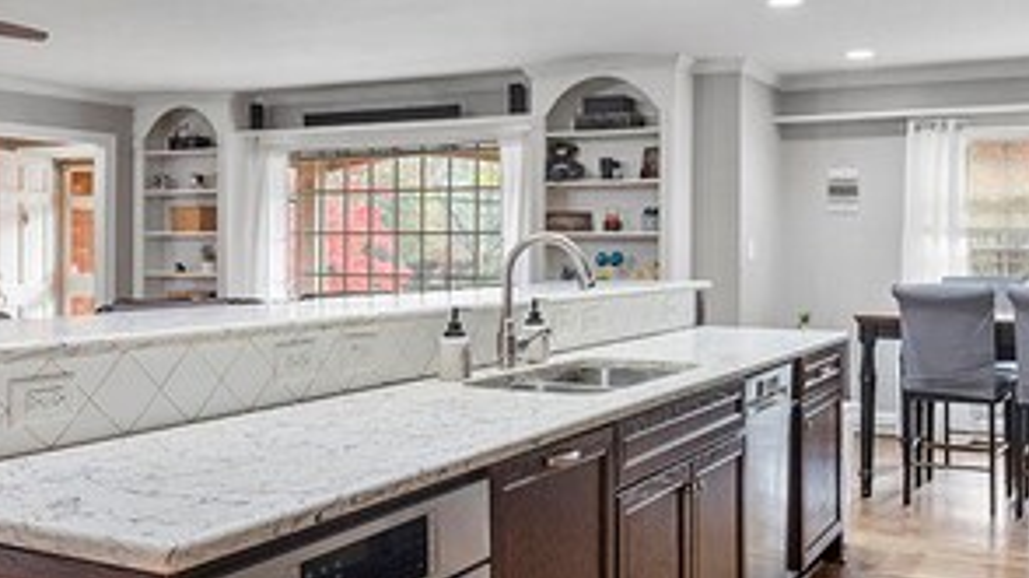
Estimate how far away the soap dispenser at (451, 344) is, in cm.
290.0
